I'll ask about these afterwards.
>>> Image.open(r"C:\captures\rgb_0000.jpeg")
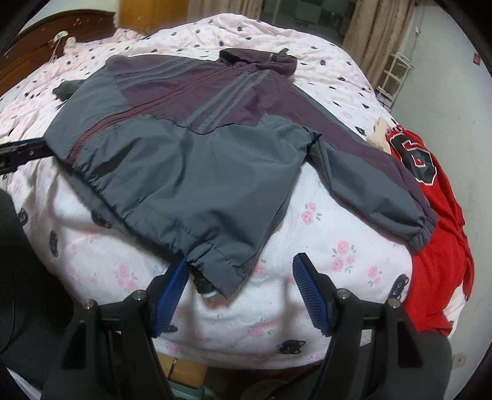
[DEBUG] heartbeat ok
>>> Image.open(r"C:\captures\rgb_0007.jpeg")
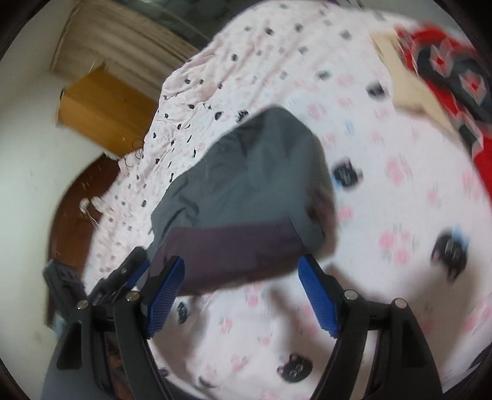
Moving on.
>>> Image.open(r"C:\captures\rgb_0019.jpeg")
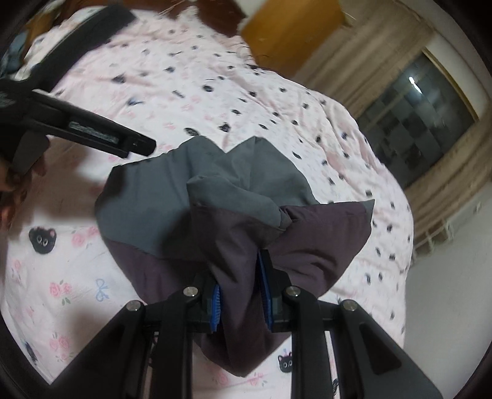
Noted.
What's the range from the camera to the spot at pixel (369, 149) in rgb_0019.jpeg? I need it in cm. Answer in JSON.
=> {"answer_cm": 64.9}
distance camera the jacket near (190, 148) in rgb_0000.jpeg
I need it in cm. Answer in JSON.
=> {"answer_cm": 15.8}
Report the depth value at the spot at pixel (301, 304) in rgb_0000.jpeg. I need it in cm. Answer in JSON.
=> {"answer_cm": 14.2}
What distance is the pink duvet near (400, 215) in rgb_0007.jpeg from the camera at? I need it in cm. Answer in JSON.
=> {"answer_cm": 10.1}
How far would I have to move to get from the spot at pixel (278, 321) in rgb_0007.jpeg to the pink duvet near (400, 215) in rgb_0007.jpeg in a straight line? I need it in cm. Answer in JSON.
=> {"answer_cm": 12.7}
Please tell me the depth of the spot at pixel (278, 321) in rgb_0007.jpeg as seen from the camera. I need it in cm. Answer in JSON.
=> {"answer_cm": 13.4}
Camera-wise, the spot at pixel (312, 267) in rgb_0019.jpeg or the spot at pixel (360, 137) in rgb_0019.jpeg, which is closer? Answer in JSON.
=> {"answer": "spot at pixel (312, 267) in rgb_0019.jpeg"}
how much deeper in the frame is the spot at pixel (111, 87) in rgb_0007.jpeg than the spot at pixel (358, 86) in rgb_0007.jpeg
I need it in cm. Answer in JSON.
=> {"answer_cm": 120.0}
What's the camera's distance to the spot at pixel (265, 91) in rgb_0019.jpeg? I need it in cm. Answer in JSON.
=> {"answer_cm": 66.9}
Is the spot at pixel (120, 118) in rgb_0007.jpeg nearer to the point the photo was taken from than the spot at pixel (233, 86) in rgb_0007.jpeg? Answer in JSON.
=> {"answer": false}
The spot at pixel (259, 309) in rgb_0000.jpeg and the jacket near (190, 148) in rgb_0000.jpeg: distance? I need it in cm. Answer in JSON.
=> {"answer_cm": 15.3}
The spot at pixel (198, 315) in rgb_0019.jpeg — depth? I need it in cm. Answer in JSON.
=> {"answer_cm": 6.7}
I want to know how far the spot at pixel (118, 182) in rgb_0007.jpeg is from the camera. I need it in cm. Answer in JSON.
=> {"answer_cm": 133.7}
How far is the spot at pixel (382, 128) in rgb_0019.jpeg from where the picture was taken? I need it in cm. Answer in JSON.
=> {"answer_cm": 141.4}
